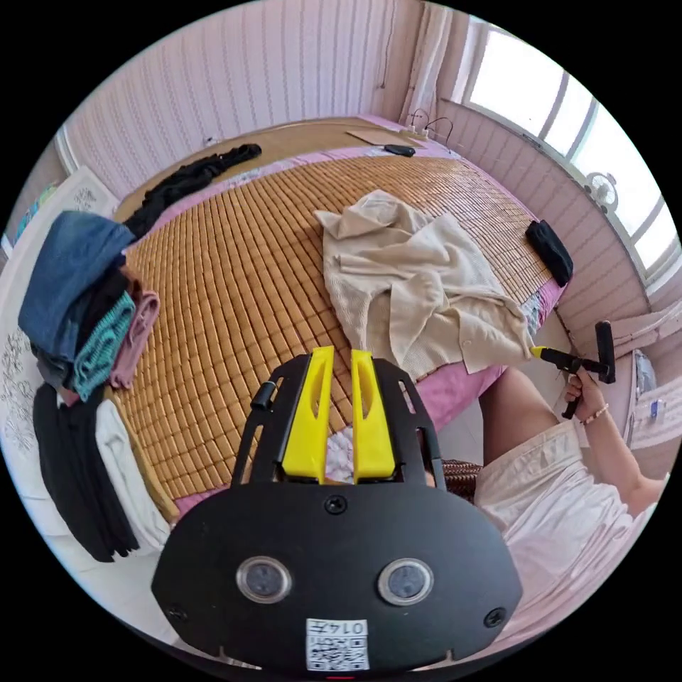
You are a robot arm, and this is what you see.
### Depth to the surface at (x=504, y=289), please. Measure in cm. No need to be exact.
Looks like 45 cm.

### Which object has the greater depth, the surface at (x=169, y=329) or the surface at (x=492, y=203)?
My answer is the surface at (x=492, y=203).

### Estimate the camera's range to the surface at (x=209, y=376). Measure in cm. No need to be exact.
That's 33 cm.

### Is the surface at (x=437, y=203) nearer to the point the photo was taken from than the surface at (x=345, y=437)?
No.

